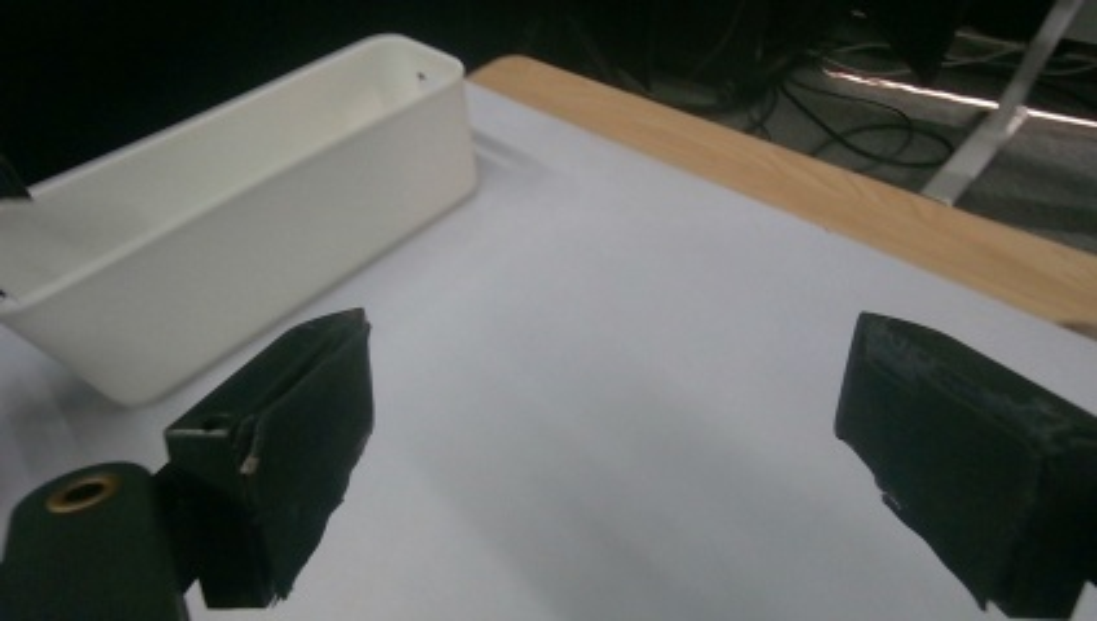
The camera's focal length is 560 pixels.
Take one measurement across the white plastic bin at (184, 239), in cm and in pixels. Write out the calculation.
Actual span ≈ 12.9 cm
Edges: (198, 117), (284, 311)
Span in pixels = √((284 − 198)² + (311 − 117)²) = 212 px
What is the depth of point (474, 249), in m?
0.383
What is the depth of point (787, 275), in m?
0.342
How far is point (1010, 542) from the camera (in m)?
0.063
